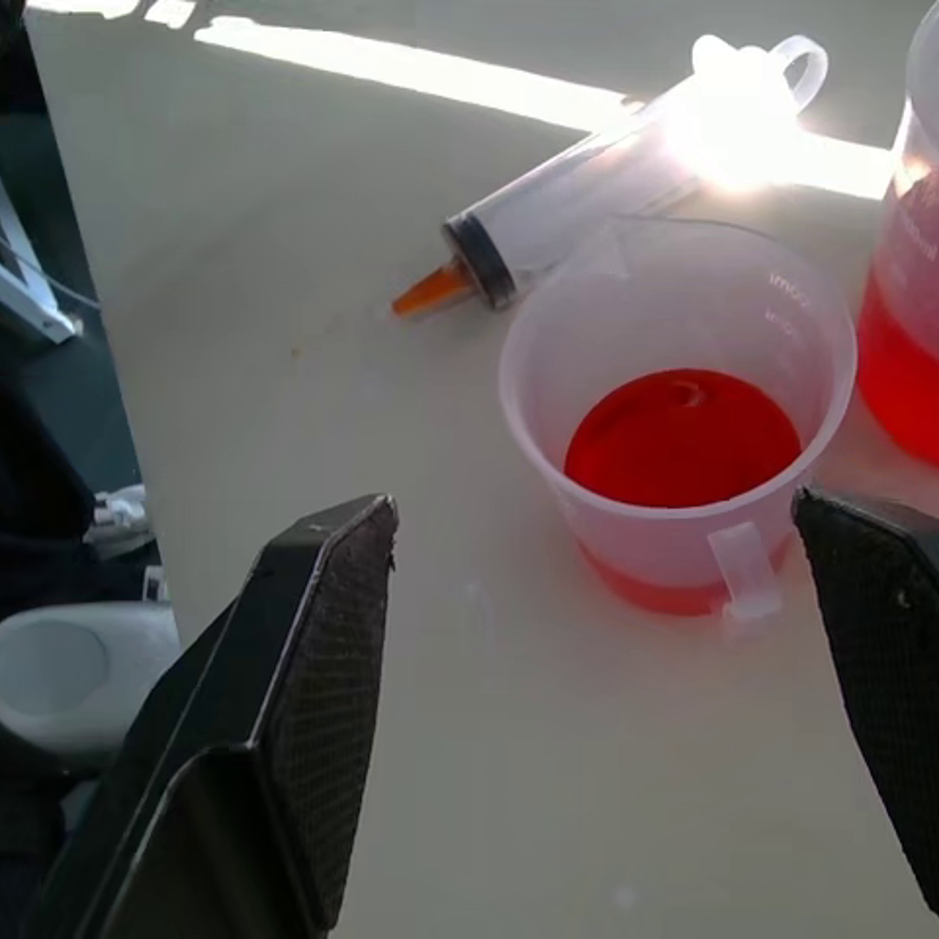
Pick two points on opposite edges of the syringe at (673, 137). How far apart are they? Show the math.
Physical span: about 17.3 cm
Edges: (443, 302), (811, 39)
Apparent span = sqrt((811 - 443)^2 + (302 - 39)^2) = 452 px
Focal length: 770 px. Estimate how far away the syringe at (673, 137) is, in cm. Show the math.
Distance from the camera = focal length * physical span / apparent span = 770 * 17.3 / 452 = 29.5 cm
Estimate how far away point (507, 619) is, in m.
0.237
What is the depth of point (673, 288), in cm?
20.5
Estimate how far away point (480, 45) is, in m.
0.370
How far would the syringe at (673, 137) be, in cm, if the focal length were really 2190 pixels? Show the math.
Distance from the camera = focal length * physical span / apparent span = 2190 * 17.3 / 452 = 83.8 cm
